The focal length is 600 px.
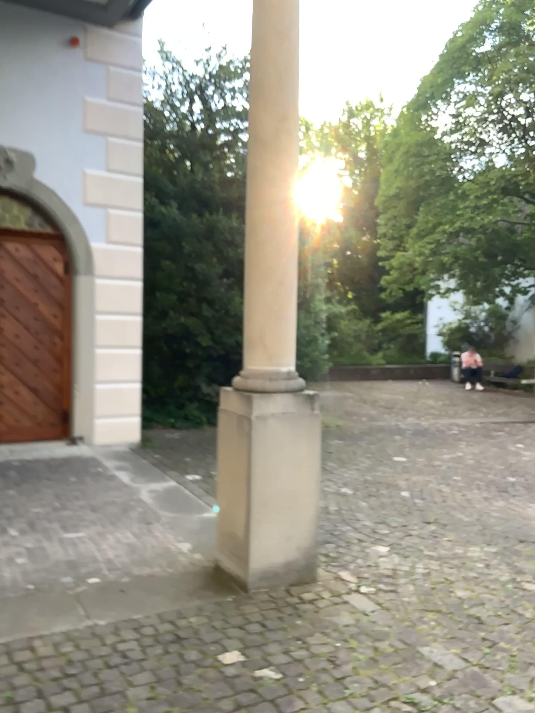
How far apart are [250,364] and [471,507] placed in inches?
105

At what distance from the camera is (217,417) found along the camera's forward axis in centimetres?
315

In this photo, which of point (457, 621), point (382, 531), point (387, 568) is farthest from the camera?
point (382, 531)

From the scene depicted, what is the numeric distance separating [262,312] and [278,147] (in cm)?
83

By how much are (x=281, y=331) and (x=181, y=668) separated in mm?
1579

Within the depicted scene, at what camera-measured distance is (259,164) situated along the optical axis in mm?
3031

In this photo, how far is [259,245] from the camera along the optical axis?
9.93ft

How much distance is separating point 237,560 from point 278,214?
5.77ft

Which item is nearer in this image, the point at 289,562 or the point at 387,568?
the point at 289,562

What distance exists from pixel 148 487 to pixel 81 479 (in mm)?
546

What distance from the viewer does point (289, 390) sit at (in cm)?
305

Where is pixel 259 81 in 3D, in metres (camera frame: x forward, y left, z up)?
(3.05, 0.04, 1.36)

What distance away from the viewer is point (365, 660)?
2.39 m

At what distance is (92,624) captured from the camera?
255cm

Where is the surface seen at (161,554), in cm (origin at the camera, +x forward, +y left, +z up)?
(333, 58, -114)

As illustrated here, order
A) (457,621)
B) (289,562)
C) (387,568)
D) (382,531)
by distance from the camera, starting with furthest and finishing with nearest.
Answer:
(382,531)
(387,568)
(289,562)
(457,621)

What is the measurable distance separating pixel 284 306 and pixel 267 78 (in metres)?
1.15

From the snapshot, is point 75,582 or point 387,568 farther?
point 387,568

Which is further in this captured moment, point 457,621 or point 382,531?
point 382,531

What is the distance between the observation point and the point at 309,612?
109 inches

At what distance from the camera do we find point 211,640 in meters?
2.45

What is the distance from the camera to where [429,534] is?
4047 mm

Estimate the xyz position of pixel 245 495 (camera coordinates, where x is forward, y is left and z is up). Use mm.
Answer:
(2982, 105, -731)
